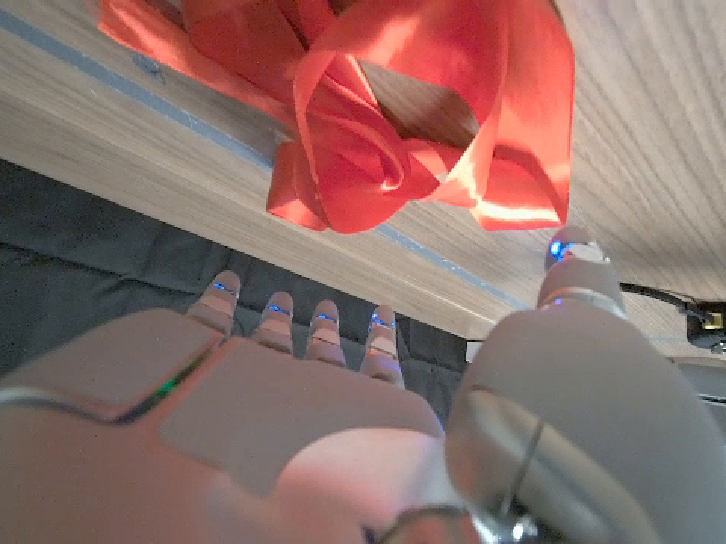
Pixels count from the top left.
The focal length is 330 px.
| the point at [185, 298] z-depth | 54.1 centimetres |
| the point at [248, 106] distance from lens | 20.6 centimetres |
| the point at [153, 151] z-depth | 28.6 centimetres |
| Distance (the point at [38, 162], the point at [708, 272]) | 61.1 centimetres |
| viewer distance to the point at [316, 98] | 17.1 centimetres |
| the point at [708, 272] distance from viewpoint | 24.5 centimetres |
